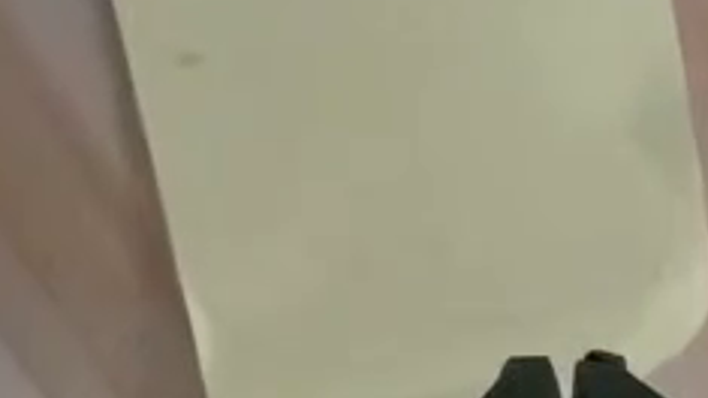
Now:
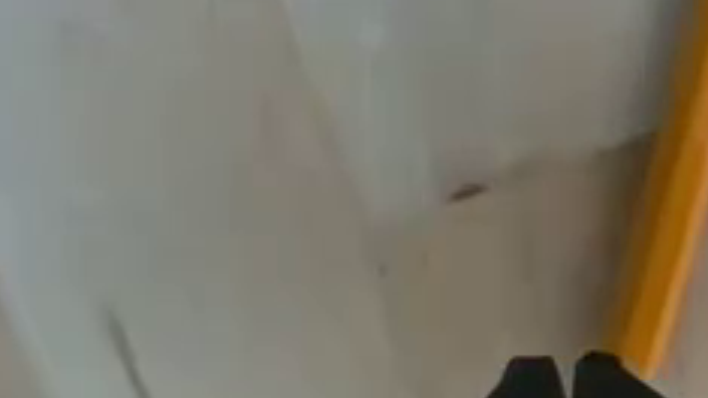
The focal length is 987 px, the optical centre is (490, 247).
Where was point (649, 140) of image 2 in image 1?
out of view
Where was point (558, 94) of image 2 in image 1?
out of view
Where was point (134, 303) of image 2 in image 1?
out of view
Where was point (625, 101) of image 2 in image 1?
out of view
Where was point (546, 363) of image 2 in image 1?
on the gripper
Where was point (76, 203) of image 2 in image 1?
out of view
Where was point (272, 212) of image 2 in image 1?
out of view
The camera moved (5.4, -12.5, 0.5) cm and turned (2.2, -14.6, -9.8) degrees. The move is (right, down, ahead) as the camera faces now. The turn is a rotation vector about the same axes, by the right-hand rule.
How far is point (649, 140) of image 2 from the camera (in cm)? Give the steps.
Match in image 1: out of view, so can't triangulate
Depth ≈ 11.5 cm
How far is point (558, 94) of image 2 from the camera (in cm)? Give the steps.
Match in image 1: out of view, so can't triangulate
Depth ≈ 11.4 cm
